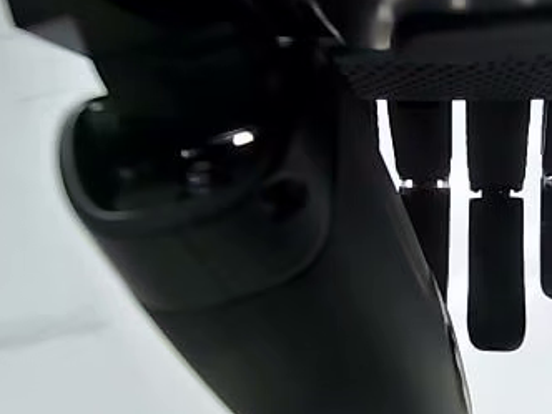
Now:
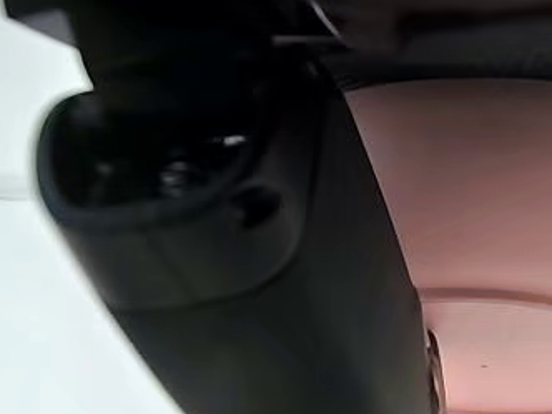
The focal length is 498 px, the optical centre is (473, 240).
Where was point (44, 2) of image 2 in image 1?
on the gripper
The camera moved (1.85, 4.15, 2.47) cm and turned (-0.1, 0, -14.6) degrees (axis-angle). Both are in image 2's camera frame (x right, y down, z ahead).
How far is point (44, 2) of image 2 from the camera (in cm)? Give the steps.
In image 1: it moves with the camera, so can't triangulate
Estimated depth ≈ 5.5 cm
